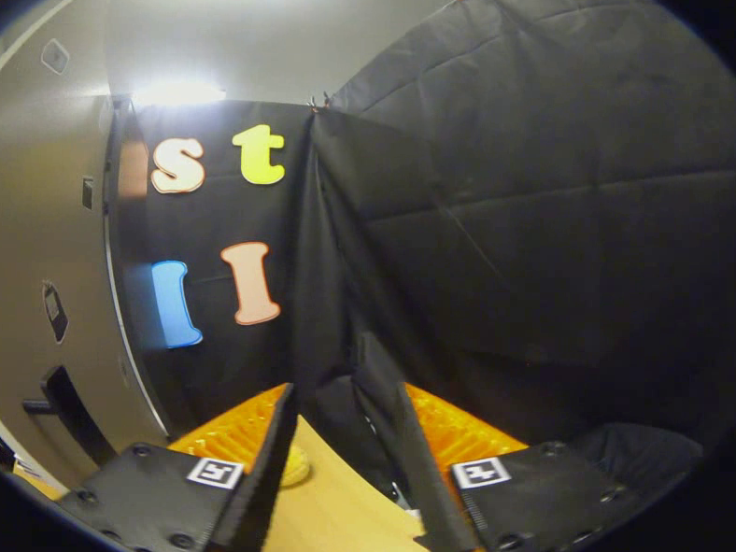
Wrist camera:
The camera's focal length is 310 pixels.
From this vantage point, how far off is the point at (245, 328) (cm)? 90.2cm.
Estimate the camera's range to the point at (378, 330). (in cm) 94.0cm.
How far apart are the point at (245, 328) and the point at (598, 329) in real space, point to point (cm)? 94.6cm.
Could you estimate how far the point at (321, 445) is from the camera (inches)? 28.7in.
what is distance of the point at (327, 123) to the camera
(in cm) 96.7cm.
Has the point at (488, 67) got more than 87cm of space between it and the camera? No.
